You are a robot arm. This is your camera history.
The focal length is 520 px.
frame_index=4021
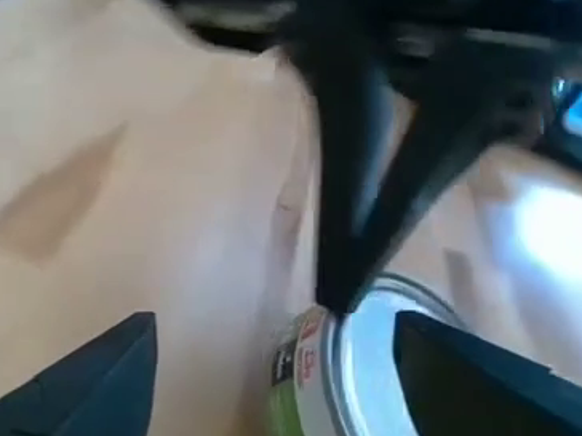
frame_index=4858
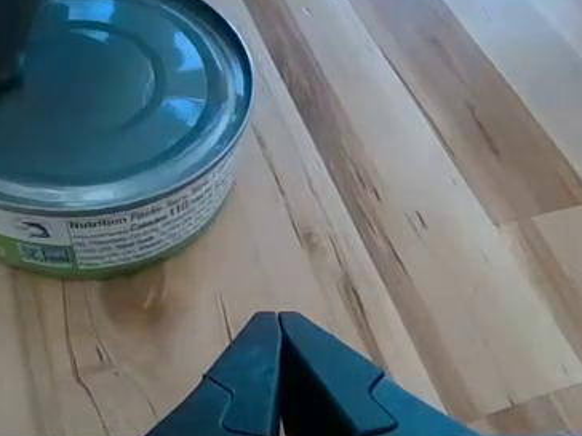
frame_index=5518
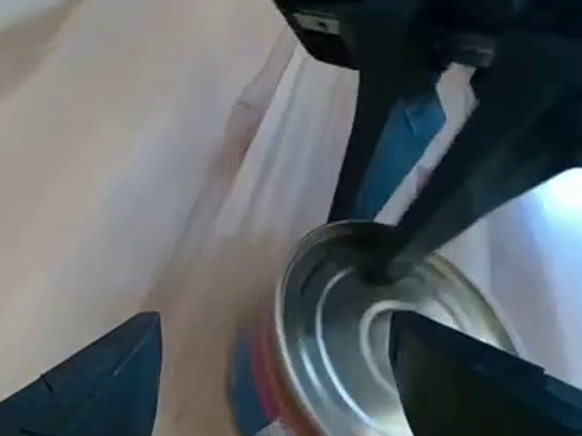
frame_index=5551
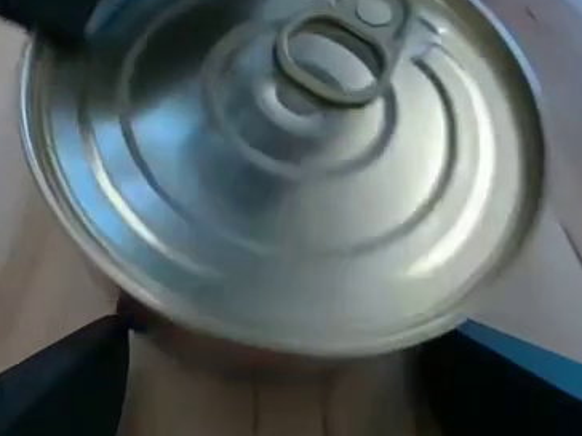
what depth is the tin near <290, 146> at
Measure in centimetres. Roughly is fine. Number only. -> 8
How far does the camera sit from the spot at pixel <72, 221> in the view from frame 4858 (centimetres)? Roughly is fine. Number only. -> 11
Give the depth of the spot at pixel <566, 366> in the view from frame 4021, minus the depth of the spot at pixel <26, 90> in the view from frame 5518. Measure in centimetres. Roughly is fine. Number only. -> 8
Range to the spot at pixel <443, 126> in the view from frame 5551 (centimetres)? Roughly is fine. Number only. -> 9
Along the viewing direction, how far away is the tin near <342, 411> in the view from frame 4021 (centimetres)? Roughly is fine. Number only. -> 13
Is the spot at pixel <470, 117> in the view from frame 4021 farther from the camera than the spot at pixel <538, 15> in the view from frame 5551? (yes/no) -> No.
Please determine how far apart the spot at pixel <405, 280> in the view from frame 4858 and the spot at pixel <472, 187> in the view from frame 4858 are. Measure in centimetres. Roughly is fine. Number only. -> 5
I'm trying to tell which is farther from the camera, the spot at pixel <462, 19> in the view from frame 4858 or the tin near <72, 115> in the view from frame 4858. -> spot at pixel <462, 19> in the view from frame 4858
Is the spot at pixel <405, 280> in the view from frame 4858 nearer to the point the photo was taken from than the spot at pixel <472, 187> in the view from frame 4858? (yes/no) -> Yes.
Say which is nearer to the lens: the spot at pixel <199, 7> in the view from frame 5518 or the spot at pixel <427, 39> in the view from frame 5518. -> spot at pixel <427, 39> in the view from frame 5518
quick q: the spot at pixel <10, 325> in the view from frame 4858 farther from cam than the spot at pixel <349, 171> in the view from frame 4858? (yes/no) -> No.
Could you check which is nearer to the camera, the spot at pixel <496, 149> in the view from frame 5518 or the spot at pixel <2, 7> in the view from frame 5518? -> spot at pixel <496, 149> in the view from frame 5518
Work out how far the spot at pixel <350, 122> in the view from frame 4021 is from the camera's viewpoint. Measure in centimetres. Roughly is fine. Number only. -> 15
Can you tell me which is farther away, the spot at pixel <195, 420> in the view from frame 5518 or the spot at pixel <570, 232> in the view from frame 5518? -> spot at pixel <570, 232> in the view from frame 5518
